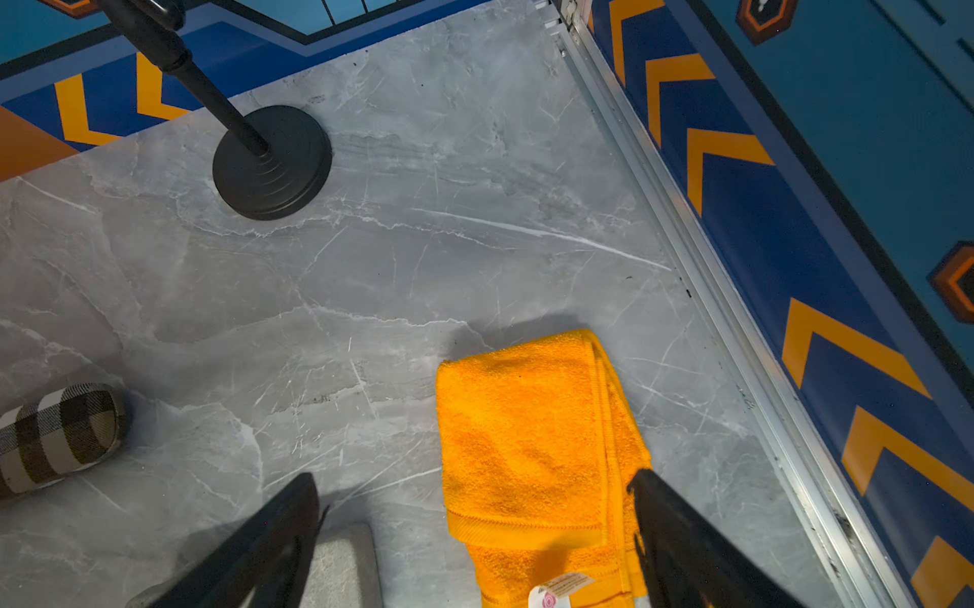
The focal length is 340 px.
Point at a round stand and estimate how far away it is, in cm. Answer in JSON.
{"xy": [269, 184], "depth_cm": 32.1}
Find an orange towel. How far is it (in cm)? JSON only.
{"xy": [546, 452], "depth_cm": 24.0}
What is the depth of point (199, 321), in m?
0.311
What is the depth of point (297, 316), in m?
0.305
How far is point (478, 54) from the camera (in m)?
0.364
